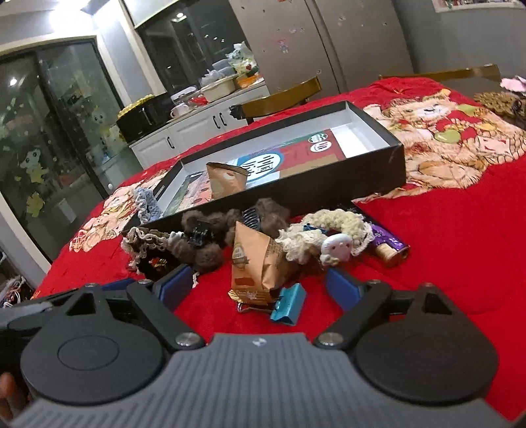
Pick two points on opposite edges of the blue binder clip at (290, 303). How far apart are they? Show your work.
Physical span ≈ 1.6 cm
Edges: (277, 299), (302, 308)
Span in the image = √((302 − 277)² + (308 − 299)²) = 27 px
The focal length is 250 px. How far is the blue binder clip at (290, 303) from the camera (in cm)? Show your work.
Depth = focal length × physical span / span in the image = 250 × 1.6 / 27 = 14.8 cm
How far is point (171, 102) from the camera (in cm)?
204.1
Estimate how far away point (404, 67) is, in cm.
111.3
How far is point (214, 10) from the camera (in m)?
1.666
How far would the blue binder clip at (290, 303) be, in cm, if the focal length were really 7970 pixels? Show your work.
Depth = focal length × physical span / span in the image = 7970 × 1.6 / 27 = 472.3 cm
